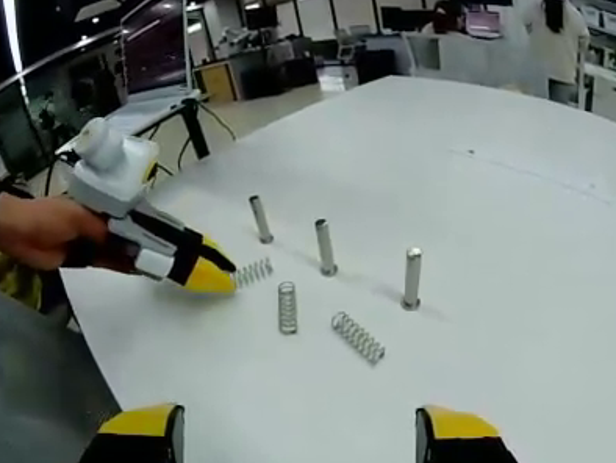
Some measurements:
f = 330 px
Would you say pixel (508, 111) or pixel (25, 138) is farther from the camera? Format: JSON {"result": "pixel (25, 138)"}
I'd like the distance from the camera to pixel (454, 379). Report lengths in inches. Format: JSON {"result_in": 8.1}
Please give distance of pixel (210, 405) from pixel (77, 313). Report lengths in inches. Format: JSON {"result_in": 9.9}
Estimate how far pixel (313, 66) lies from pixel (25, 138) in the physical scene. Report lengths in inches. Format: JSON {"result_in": 203.2}
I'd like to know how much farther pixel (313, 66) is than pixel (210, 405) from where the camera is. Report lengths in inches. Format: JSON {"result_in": 185.1}
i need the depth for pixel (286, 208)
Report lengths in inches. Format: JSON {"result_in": 17.2}
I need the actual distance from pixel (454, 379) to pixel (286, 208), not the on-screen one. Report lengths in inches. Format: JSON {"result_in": 11.8}
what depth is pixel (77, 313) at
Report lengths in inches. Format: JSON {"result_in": 13.3}
